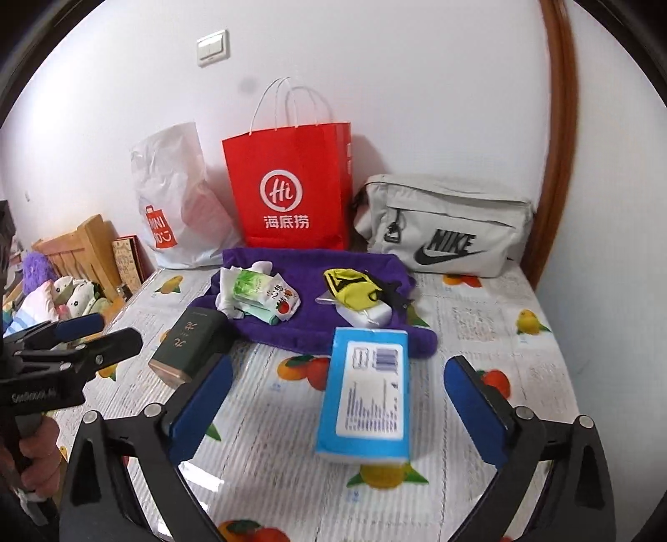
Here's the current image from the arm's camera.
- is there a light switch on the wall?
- yes, upper left
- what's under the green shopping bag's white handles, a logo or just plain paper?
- a white logo, but the bag is red
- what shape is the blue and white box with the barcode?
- rectangular
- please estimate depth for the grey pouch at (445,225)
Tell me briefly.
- 427 mm, roughly.
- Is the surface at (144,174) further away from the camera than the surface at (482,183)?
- no
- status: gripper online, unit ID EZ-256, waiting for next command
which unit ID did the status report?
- EZ-256
